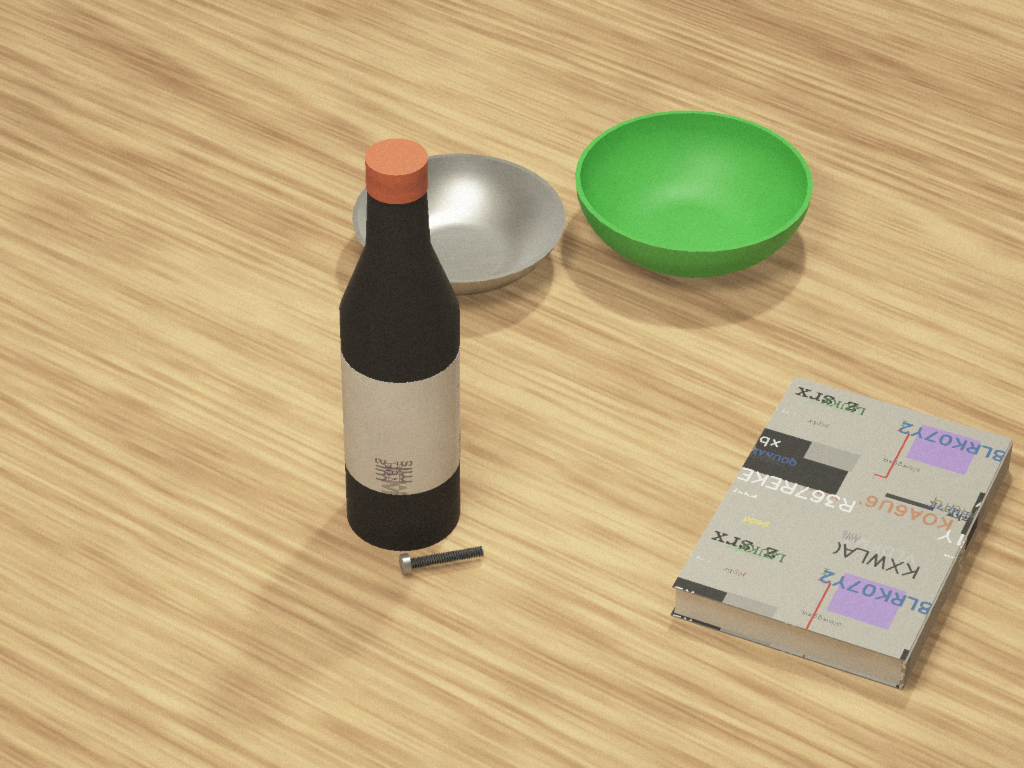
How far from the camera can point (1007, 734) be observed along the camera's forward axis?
139.6 centimetres

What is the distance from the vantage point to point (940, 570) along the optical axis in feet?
4.76

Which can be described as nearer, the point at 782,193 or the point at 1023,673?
the point at 1023,673

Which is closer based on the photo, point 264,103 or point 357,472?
point 357,472

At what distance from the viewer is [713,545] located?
1.47m

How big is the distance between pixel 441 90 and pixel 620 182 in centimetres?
16.1

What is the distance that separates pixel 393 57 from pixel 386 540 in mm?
456

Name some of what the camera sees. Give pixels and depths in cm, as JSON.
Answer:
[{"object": "bottle", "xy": [400, 365], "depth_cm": 140.7}, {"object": "book", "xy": [844, 531], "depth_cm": 147.4}]

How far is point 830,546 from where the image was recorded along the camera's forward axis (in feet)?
4.81

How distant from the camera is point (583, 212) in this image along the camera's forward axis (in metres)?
1.65

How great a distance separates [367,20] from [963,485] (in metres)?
0.57

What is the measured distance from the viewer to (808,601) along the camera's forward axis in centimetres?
143.5

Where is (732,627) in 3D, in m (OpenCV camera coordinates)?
(0.111, 0.123, 1.444)

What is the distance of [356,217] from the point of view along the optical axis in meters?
1.65

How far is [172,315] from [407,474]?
0.24 m

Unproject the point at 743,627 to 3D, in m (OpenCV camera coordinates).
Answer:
(0.116, 0.123, 1.441)

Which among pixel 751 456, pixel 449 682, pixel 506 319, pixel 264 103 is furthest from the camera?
pixel 264 103

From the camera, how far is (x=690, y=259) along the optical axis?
5.308ft
